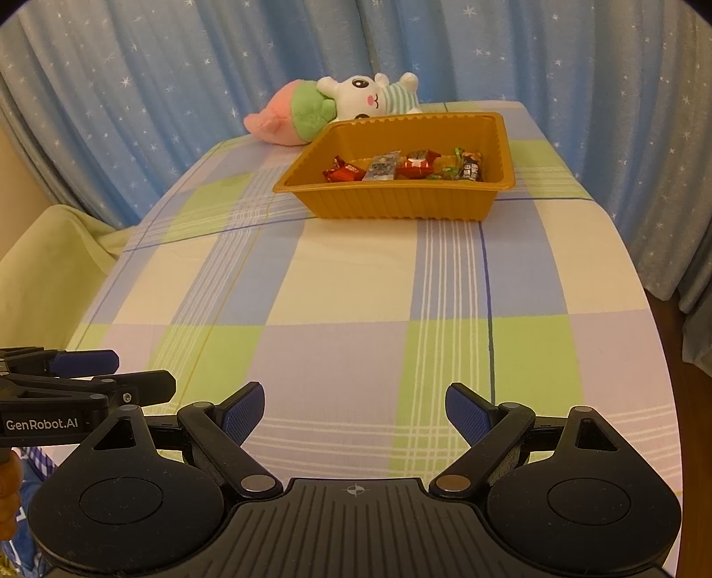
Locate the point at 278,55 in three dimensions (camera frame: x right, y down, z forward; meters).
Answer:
(-0.197, -0.650, 0.662)

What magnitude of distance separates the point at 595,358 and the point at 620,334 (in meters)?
0.040

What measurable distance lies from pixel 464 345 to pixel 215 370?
24.2cm

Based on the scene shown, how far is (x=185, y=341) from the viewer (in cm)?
35.5

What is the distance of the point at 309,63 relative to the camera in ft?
2.297

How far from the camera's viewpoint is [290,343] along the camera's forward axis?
1.046ft

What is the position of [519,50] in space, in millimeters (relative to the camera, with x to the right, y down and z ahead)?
(379, -593, 522)

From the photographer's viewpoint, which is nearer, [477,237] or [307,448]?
[307,448]

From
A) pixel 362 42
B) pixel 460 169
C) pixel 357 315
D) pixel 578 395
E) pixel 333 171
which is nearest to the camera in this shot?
pixel 578 395

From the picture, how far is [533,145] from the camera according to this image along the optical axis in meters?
0.439

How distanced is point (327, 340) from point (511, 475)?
260 mm

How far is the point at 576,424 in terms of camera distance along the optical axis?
71mm

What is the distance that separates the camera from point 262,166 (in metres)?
0.597

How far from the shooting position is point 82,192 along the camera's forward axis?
101.7 cm

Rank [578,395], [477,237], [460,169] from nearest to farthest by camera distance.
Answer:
[578,395]
[477,237]
[460,169]

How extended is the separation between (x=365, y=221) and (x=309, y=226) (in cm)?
7.5

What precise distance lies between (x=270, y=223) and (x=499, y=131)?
13.25 inches

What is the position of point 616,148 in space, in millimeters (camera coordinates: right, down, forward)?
(673, -410, 585)

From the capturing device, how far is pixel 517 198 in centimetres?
36.7

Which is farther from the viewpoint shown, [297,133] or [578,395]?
[297,133]

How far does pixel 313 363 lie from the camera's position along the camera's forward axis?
0.297 meters

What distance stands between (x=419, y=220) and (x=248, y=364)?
9.89 inches

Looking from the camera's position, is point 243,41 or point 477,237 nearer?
point 477,237
